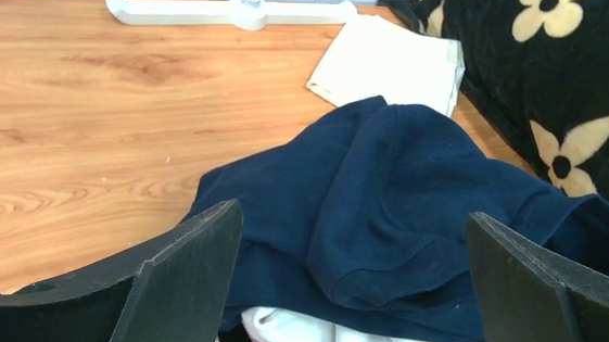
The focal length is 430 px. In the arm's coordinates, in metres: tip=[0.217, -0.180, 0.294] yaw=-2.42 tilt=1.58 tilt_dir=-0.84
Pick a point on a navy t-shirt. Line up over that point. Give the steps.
Navy t-shirt: pixel (358, 207)
Going straight down, the gripper lands at: (275, 340)
Gap right in the picture ≈ 0.029 m
Gap up in the picture ≈ 0.061 m
Picture right, in the arm's axes = (cos(yaw), sin(yaw)) = (cos(-2.42), sin(-2.42)) = (-0.751, -0.661)
Picture up, in the arm's axes = (-sin(yaw), cos(yaw)) = (0.661, -0.751)
Move = gap right × picture right + gap up × picture up = 0.029 × (-0.751, -0.661) + 0.061 × (0.661, -0.751) = (0.019, -0.065) m
Goal = tip + move = (0.217, -0.180) + (0.019, -0.065) = (0.236, -0.245) m
Length of the move = √(0.019² + (-0.065)²) = 0.068 m
Lined up before the move (within 0.02 m)? 0.068 ≥ 0.02, so no
